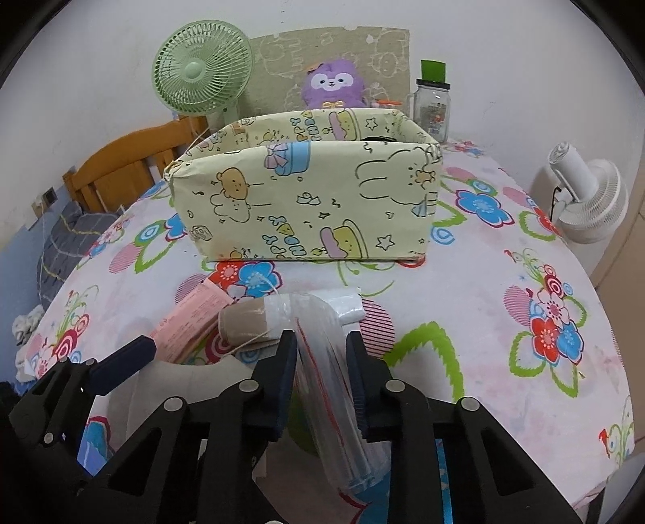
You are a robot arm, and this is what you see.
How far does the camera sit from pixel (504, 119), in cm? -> 42.9
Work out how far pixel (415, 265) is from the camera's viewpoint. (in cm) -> 19.0
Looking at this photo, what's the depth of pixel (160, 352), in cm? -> 14.3
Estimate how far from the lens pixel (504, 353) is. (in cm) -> 12.7
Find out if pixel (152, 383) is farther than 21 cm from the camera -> No
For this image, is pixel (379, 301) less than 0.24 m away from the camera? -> Yes
